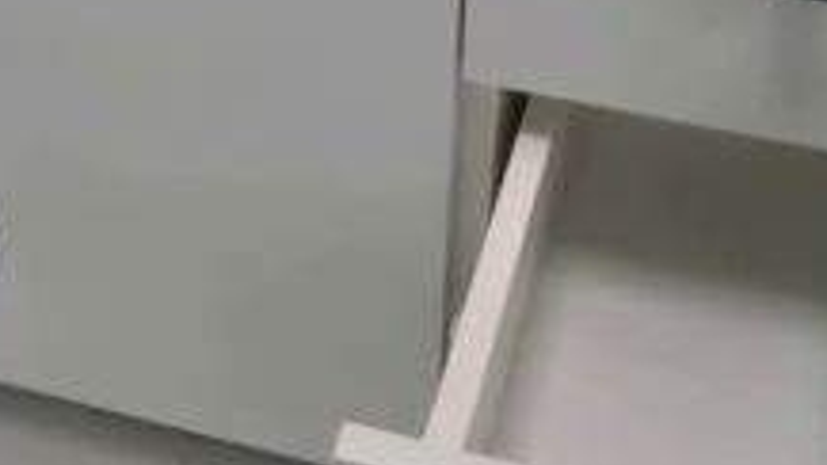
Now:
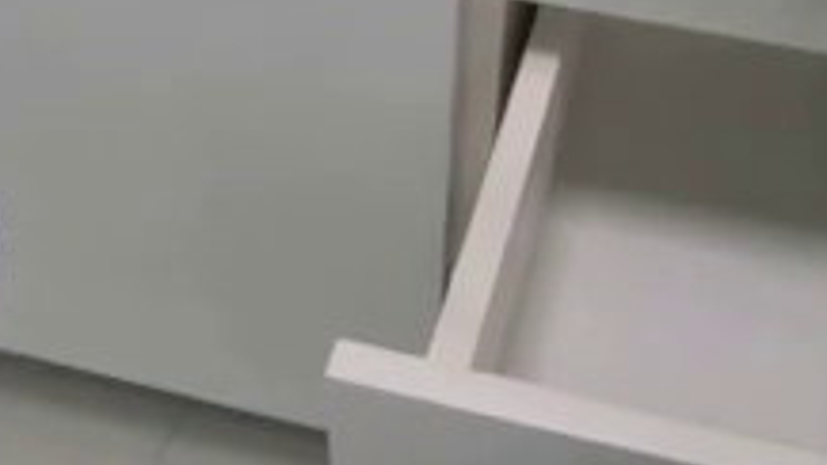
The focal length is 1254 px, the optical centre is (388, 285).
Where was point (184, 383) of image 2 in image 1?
[195, 423]
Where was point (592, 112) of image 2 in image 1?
[581, 193]
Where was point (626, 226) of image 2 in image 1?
[614, 288]
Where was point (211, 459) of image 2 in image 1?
out of view
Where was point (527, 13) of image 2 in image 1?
[519, 101]
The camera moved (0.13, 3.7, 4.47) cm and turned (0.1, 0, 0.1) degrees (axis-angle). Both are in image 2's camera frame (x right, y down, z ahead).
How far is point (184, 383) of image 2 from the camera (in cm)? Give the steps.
Match in image 1: (195, 423)
Lens distortion: small
Without the rotation = (195, 423) rotated by (-0.1, 0, -0.1) degrees = (195, 426)
Shift in y = 426 − 383 = 43 px
Pixels from centre = 426 − 285 = 141 px
Depth = (focal length × move down − pixels from centre × move ahead) ÷ shift = (1254 × 3.7 − 141 × 4.47) ÷ 43 = (4639.8 − 630.27) ÷ 43 = 4009.53 ÷ 43 = 93.2 cm
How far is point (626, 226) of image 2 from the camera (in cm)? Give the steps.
Match in image 1: (614, 288)
Lens distortion: small
Without the rotation = (614, 288) rotated by (-0.1, 0, -0.1) degrees = (614, 290)
Shift in y = 290 − 226 = 64 px
Pixels from centre = 290 − 285 = 5 px
Depth = (focal length × move down − pixels from centre × move ahead) ÷ shift = (1254 × 3.7 − 5 × 4.47) ÷ 64 = (4639.8 − 22.35) ÷ 64 = 4617.45 ÷ 64 = 72.1 cm
